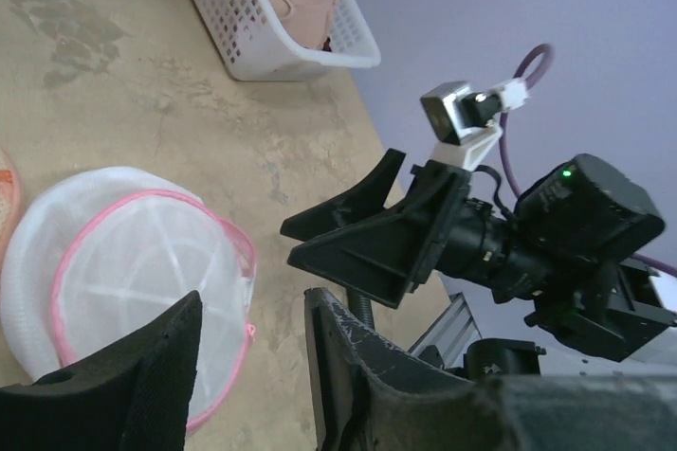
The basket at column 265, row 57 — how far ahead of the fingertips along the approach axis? approximately 13.7 inches
